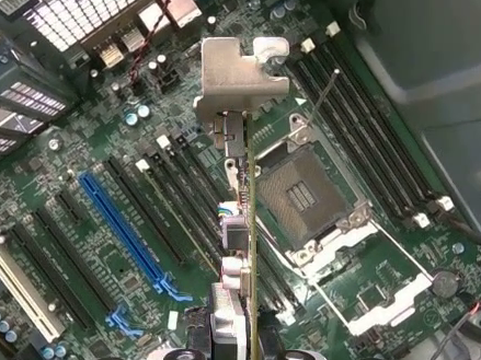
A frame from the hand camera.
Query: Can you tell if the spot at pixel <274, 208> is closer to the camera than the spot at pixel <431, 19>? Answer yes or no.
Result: No
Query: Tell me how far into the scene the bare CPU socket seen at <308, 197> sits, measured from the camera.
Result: 0.310 meters
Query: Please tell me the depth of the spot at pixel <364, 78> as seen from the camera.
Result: 0.315 meters
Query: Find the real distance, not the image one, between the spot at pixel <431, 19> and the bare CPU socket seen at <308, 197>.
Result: 0.132 meters
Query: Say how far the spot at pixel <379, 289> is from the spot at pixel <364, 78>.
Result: 0.153 meters
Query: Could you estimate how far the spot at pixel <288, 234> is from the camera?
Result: 0.309 meters
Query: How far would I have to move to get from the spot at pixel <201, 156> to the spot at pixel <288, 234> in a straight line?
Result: 0.082 meters
